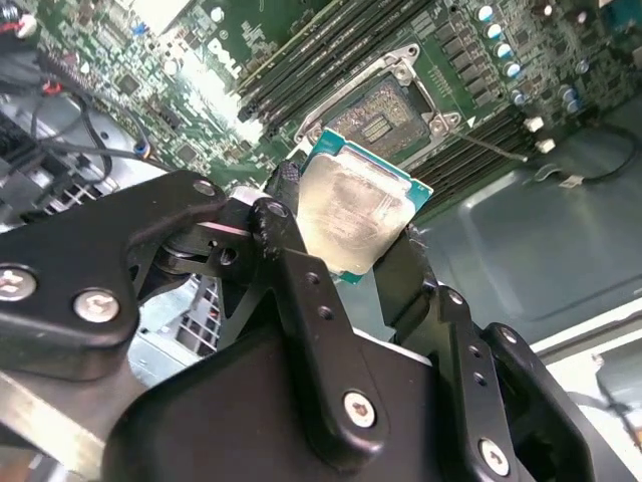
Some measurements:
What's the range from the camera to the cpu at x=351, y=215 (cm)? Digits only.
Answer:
14.4
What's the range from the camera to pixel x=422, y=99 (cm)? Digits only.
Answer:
26.9
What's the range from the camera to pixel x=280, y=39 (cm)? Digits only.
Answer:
25.1
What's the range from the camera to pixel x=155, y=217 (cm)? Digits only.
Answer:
8.5
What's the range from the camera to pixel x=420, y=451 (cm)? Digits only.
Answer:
6.9
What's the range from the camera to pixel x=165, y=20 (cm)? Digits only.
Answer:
23.9
